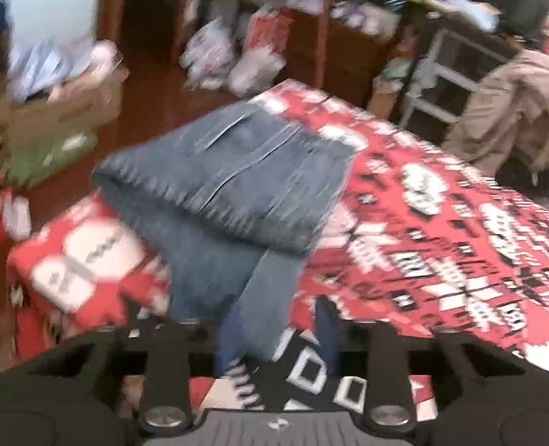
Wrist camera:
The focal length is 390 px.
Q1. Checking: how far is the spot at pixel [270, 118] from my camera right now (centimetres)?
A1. About 46.7 centimetres.

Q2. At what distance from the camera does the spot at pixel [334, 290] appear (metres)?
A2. About 0.316 metres.

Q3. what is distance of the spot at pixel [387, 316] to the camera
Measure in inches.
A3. About 12.1 inches.

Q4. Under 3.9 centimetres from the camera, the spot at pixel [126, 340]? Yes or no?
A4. No.

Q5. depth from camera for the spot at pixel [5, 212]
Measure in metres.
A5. About 0.861 metres.

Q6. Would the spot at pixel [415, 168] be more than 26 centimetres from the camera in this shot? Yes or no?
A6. Yes.

